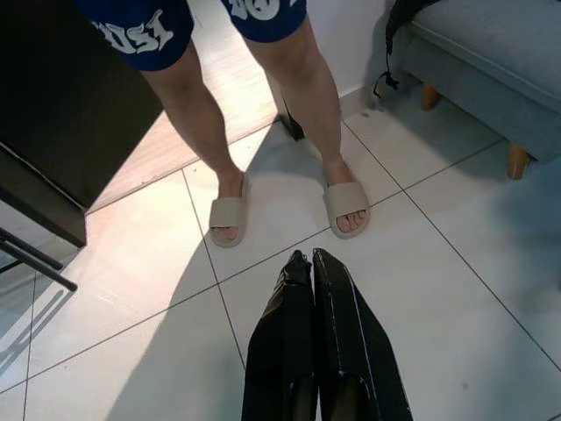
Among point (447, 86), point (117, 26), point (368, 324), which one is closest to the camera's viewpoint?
point (368, 324)

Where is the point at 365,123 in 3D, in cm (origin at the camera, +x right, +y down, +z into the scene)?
(24.5, -25.6, 105.9)

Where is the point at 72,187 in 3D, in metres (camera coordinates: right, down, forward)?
(-0.645, -0.068, 1.086)

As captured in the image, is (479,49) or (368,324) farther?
(479,49)

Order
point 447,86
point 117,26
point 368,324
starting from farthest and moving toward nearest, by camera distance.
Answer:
point 447,86 > point 117,26 > point 368,324

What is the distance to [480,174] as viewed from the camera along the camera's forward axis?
89.2 cm

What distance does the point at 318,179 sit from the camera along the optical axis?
98.4 cm

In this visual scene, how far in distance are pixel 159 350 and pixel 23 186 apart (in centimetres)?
54.8

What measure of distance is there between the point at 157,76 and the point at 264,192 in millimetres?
456

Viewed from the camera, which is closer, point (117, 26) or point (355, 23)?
point (117, 26)

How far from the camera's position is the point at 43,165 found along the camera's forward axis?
0.995 meters

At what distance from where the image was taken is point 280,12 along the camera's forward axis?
1.656 feet

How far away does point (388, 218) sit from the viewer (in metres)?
0.880

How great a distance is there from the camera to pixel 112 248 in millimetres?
1047

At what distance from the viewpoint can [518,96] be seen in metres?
0.669

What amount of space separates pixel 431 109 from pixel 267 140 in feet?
1.611

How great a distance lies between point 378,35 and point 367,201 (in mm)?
441

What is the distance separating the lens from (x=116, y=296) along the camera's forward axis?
0.952 meters

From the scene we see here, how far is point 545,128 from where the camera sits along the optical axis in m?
0.663

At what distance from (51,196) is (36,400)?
0.525 metres

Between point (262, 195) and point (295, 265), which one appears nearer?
point (295, 265)

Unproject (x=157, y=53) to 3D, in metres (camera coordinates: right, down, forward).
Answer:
(-0.205, -0.254, 0.578)

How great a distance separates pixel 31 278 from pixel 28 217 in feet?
0.846
